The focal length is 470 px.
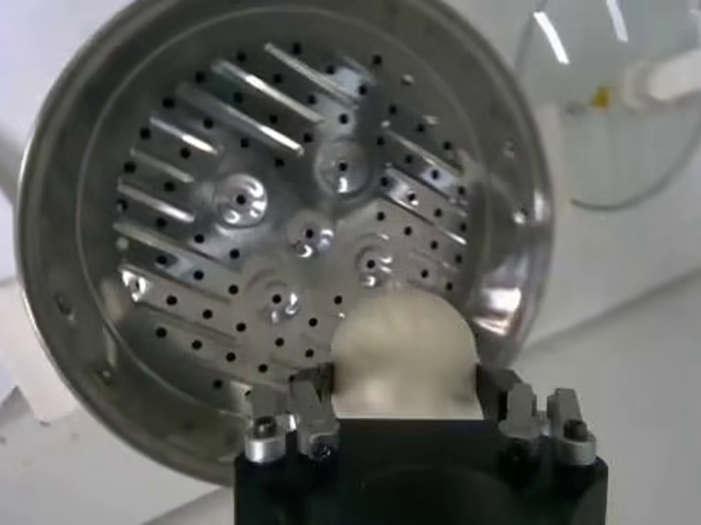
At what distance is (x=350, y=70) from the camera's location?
1.020 feet

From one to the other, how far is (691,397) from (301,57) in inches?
18.88

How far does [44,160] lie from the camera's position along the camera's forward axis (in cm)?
22.6

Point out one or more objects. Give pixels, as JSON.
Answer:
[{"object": "baozi", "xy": [403, 353]}]

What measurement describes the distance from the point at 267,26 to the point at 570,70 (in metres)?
0.376

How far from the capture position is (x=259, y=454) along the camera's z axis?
0.477 feet

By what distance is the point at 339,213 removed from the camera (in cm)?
33.4

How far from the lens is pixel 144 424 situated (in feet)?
0.889

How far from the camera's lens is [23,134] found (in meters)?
0.403

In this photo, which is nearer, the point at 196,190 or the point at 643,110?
the point at 196,190

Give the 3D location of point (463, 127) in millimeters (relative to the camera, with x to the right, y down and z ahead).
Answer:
(83, -99, 338)

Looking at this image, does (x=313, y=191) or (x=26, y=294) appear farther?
(x=313, y=191)

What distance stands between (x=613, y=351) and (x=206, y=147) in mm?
508

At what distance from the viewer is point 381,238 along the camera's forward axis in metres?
0.347

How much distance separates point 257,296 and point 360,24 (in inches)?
7.59

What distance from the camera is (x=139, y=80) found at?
276 mm

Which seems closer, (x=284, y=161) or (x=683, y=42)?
(x=284, y=161)

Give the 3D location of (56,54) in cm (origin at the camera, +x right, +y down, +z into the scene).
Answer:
(-23.9, -16.9, 39.5)
